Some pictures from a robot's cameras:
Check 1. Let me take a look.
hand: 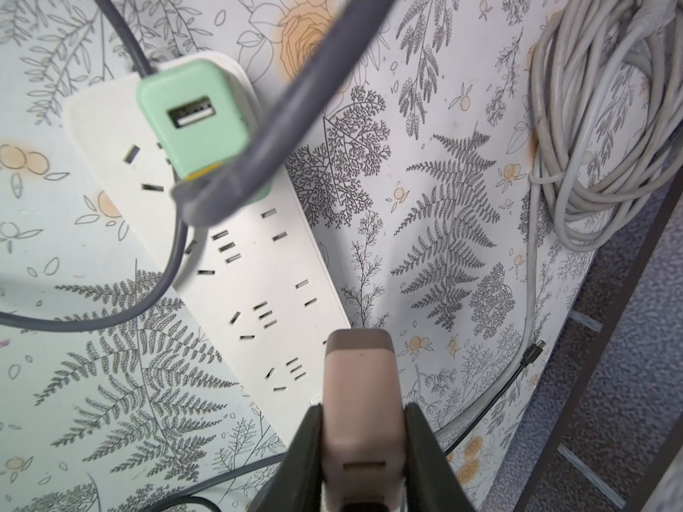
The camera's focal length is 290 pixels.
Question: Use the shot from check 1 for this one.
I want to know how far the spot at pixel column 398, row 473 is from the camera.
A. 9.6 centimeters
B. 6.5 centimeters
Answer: B. 6.5 centimeters

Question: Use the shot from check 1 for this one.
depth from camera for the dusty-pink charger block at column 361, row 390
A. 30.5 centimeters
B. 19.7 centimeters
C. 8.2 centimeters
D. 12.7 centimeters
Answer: C. 8.2 centimeters

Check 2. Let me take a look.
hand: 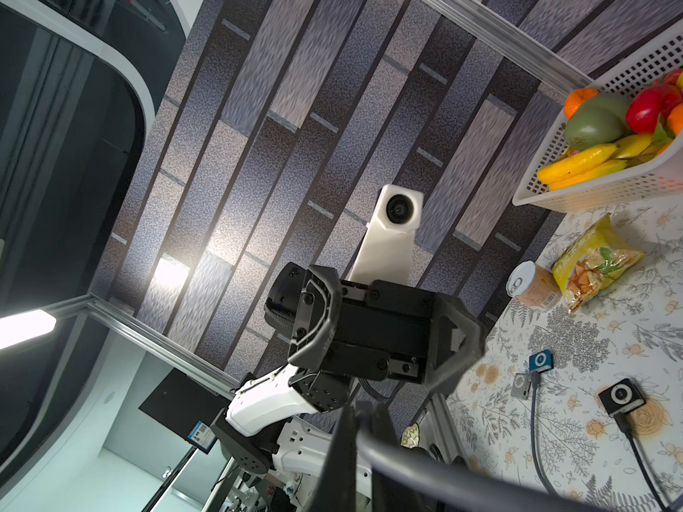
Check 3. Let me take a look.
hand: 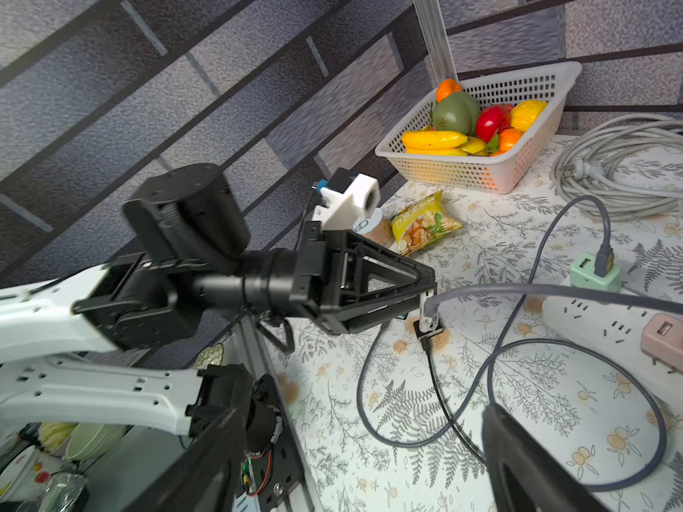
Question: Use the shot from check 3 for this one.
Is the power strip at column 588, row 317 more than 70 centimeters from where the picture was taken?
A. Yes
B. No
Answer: B. No

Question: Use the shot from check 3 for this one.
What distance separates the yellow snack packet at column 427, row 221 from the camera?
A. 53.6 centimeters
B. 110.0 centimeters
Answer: A. 53.6 centimeters

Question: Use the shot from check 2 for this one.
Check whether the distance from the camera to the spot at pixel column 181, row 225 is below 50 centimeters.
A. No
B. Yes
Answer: A. No

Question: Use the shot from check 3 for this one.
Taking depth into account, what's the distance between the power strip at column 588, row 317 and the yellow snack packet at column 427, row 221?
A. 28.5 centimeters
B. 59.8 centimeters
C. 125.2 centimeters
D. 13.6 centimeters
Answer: A. 28.5 centimeters

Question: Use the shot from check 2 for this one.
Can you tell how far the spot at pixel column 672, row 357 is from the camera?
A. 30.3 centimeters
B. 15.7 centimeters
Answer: A. 30.3 centimeters

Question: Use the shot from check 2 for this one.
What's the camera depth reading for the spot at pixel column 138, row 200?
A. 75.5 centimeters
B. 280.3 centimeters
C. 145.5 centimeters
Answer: A. 75.5 centimeters

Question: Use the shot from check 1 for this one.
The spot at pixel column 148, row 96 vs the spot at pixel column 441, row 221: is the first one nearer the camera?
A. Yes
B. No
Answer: A. Yes

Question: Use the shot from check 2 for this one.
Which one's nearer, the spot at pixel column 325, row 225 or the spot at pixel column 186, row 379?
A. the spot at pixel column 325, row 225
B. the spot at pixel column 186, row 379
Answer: A. the spot at pixel column 325, row 225

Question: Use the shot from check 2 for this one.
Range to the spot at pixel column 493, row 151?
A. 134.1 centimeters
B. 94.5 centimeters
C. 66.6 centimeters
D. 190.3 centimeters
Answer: C. 66.6 centimeters

